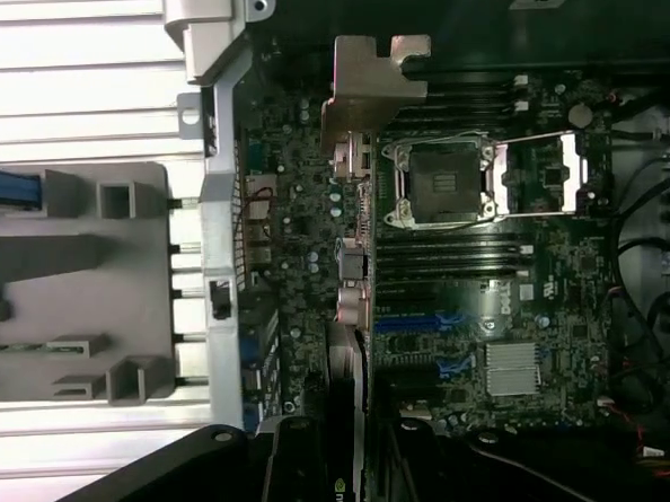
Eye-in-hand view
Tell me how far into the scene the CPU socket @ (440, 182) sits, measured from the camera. About 37.0 centimetres.
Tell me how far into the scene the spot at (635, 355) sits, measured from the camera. About 38.0 centimetres.
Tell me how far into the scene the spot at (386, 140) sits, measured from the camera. About 36.9 centimetres.
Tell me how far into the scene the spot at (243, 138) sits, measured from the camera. About 34.4 centimetres.
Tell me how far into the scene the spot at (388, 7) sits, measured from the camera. About 24.1 centimetres.
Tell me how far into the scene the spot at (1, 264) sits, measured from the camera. About 25.8 centimetres.
